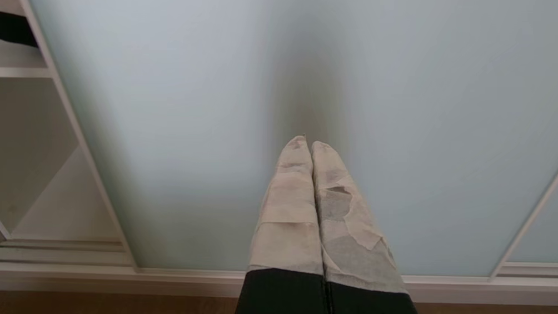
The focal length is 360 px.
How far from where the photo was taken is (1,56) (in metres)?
0.66

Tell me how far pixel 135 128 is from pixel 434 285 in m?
0.71

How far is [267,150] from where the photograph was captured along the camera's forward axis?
601mm

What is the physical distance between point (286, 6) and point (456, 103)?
0.29m

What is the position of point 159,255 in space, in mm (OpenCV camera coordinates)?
(-263, 217, 777)

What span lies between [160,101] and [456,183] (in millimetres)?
517

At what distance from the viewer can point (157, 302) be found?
857 millimetres

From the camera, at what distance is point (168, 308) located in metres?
0.84

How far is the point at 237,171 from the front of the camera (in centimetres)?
62.9

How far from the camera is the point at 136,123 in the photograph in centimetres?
57.5

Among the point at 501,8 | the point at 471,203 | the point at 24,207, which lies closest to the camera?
the point at 501,8

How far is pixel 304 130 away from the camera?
574mm

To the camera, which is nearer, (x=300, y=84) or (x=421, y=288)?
(x=300, y=84)

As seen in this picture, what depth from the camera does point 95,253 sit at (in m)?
0.84

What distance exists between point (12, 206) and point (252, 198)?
25.24 inches

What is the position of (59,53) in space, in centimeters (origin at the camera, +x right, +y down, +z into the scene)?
(-31.4, -14.7, 50.9)

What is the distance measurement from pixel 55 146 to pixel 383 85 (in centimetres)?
93.8

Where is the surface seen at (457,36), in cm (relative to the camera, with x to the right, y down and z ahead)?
(23.7, -15.9, 48.1)

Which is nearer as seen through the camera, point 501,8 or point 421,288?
point 501,8

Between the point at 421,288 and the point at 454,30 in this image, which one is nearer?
the point at 454,30

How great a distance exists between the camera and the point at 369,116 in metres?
0.56

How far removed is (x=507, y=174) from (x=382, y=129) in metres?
0.24

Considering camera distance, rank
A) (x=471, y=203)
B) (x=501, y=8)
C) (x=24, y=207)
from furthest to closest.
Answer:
1. (x=24, y=207)
2. (x=471, y=203)
3. (x=501, y=8)
